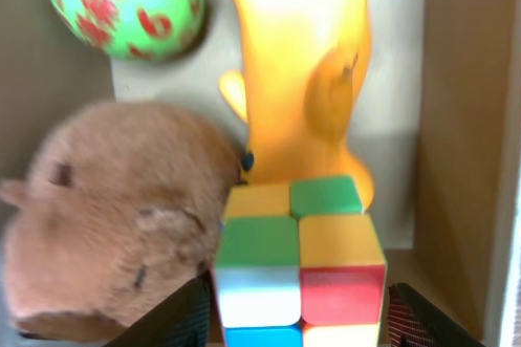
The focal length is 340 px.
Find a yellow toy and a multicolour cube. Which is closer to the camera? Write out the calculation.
Yellow toy: pixel (291, 95), depth ≈ 13.8 cm
Multicolour cube: pixel (301, 264), depth ≈ 9.3 cm
Depths: 9.3 < 13.8
Closer to the camera: multicolour cube
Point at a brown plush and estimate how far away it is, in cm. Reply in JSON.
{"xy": [112, 232], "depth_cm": 11.2}
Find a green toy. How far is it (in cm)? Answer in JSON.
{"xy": [137, 21], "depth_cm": 14.0}
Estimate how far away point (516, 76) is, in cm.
10.4
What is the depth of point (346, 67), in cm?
11.5
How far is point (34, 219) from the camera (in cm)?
11.3
